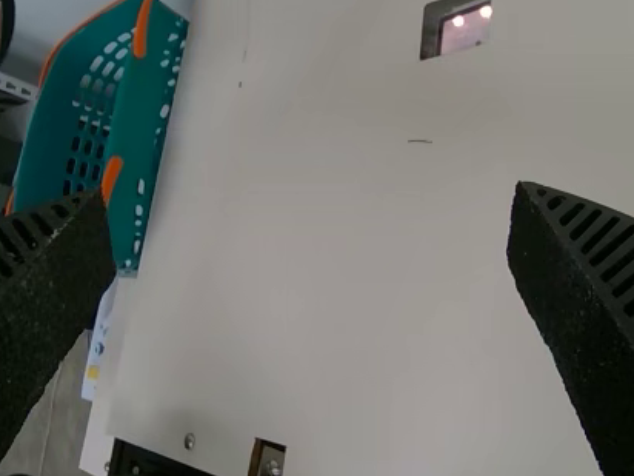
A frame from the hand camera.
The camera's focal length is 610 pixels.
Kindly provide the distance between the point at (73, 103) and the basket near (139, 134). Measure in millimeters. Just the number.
265
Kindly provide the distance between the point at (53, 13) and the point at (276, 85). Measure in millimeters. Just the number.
755
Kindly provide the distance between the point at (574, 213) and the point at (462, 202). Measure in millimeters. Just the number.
328
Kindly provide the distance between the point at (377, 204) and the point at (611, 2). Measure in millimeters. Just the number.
216
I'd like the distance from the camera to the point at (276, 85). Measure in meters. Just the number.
0.602
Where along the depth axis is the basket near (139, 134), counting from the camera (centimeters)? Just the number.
71.0
